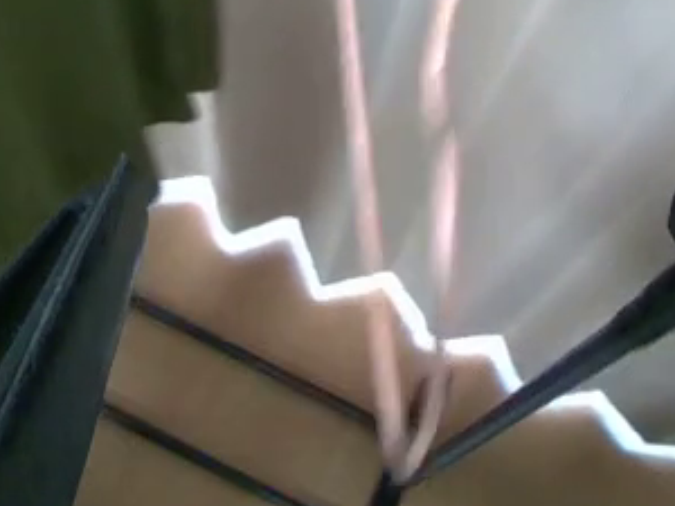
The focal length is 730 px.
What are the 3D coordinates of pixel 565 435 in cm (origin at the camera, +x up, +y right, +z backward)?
(-28.2, 35.5, -114.2)

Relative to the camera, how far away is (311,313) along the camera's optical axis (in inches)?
44.85

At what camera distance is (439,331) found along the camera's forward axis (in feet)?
3.838

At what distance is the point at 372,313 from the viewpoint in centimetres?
115.4

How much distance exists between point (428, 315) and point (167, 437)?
0.428 meters

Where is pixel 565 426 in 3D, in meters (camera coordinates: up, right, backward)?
(-0.269, 0.357, -1.147)

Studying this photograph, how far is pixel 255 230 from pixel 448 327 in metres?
0.338

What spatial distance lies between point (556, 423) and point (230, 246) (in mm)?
584

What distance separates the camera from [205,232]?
3.863 ft

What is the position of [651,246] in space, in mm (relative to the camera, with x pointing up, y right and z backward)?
(8, 344, -795)

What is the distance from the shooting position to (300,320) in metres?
1.134

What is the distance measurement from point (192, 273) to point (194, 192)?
0.138m

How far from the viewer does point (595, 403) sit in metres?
1.159

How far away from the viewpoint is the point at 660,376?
104.6 cm

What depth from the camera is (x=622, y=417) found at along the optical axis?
3.813ft

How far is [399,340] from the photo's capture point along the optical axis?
1.151m
